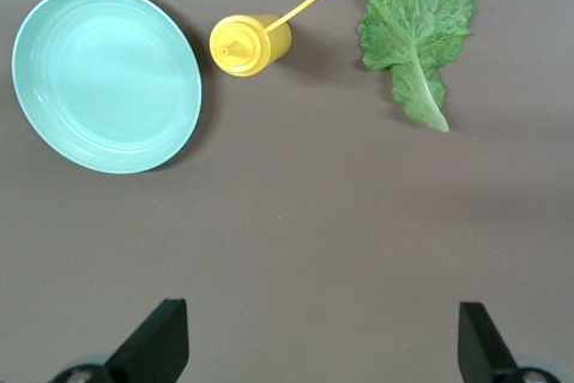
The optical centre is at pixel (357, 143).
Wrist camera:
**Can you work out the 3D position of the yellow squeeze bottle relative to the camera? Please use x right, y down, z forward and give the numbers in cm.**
[-8.2, -7.5, 34.6]

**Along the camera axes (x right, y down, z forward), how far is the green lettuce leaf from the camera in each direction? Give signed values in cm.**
[5.8, -11.6, 46.8]

